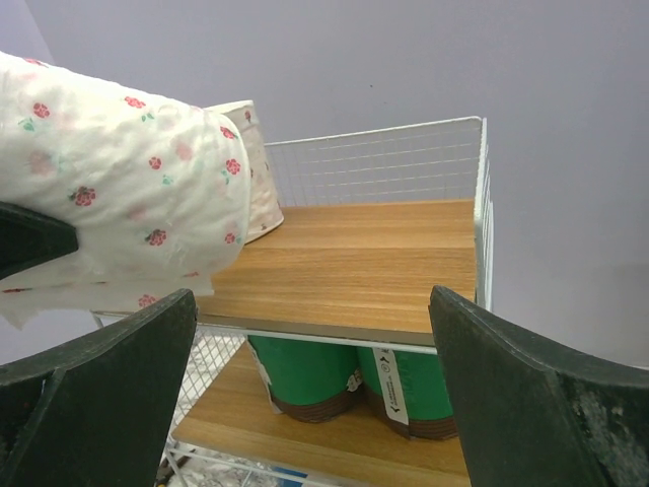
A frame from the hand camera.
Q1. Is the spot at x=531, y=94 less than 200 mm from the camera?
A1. No.

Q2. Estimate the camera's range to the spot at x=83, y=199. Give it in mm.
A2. 170 mm.

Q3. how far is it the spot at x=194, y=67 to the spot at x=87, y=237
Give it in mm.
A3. 574 mm.

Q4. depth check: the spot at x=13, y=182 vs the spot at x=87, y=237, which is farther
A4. The spot at x=87, y=237.

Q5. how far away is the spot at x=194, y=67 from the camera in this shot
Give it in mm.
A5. 659 mm.

